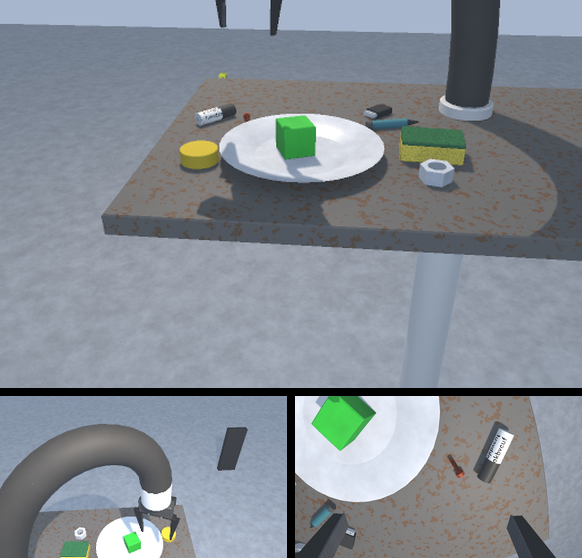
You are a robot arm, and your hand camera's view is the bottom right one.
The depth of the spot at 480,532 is 30.7 cm.
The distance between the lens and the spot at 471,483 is 26.3 cm.
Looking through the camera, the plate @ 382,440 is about 22.6 cm away.
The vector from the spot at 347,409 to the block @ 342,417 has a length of 1.0 cm.
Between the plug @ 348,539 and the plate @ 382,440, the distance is 18.7 cm.
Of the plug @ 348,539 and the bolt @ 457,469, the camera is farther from the plug.
